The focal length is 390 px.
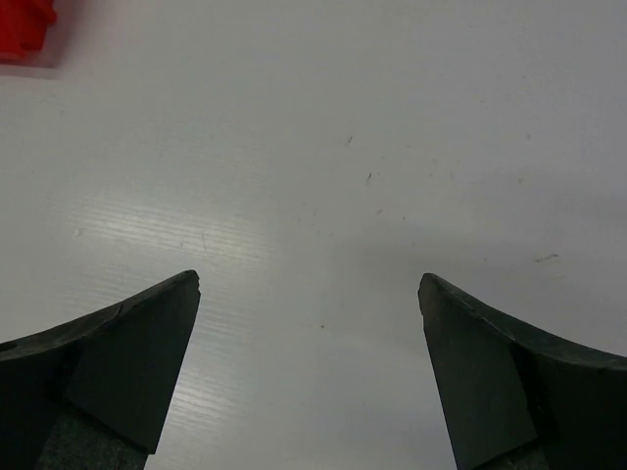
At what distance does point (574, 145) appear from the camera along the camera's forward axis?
31.1 cm

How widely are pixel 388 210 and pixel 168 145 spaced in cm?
19.3

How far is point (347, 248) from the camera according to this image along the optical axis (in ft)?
0.989

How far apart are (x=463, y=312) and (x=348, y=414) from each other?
20.7cm

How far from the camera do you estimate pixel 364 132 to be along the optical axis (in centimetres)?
32.1

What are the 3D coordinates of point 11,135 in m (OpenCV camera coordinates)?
(-0.272, -0.086, 0.334)

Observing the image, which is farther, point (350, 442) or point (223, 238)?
point (223, 238)

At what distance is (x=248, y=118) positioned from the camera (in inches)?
12.91

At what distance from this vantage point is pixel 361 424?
0.902ft

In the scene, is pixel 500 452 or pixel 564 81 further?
pixel 564 81

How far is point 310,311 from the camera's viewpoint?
0.293 m

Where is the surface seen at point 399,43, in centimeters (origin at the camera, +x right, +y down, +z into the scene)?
(6.9, -16.7, 33.7)

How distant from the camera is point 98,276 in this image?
0.305 meters

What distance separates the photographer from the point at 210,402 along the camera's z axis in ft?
0.925

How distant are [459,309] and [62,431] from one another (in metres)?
0.095

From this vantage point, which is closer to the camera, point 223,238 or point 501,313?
point 501,313

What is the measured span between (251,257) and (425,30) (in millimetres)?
250
